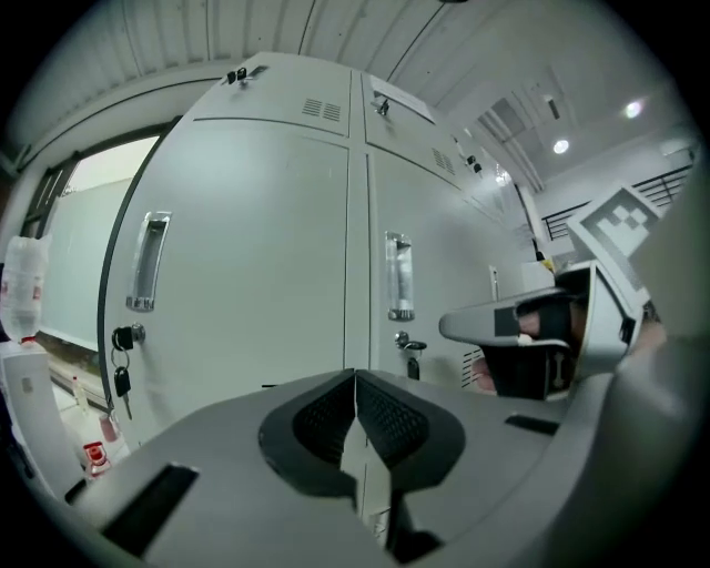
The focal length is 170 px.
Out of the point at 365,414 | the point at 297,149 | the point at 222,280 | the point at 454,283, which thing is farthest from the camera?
the point at 454,283

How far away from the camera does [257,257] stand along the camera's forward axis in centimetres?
15.5

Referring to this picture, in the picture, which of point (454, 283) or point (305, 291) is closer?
point (305, 291)

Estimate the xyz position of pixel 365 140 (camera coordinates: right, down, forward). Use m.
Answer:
(0.020, -0.252, 0.236)

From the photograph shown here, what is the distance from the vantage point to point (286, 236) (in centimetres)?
16.8

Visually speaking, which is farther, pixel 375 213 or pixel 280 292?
pixel 375 213

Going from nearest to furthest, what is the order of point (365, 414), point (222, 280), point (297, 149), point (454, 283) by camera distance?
point (365, 414) → point (222, 280) → point (297, 149) → point (454, 283)

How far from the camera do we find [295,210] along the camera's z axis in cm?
17.6

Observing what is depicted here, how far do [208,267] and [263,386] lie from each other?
0.424 feet

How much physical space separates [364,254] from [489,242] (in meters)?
0.356

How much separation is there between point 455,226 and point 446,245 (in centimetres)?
6.1

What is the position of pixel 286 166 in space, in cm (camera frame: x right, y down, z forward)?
(-8.5, -15.1, 17.8)

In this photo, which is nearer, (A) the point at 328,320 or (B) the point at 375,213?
(A) the point at 328,320

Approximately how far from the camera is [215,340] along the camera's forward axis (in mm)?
128

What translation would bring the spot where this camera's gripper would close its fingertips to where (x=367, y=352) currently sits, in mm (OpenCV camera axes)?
(8, 23, 73)

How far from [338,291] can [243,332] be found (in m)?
0.105

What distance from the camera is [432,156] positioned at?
0.993 ft

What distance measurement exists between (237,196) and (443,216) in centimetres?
31.8

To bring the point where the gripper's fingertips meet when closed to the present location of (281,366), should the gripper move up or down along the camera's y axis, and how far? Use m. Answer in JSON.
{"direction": "down", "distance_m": 0.027}

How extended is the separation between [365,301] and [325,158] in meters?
0.205

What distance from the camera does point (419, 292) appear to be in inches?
8.83

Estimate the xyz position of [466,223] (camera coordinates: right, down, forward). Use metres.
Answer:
(0.238, -0.132, 0.304)

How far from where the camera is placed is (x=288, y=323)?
0.157 metres

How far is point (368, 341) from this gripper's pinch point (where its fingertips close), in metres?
0.077

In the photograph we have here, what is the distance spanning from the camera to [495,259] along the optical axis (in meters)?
0.339

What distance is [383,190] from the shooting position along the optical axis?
228 mm

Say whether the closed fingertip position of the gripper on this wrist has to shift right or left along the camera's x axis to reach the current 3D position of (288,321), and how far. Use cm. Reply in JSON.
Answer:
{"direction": "left", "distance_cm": 7.2}
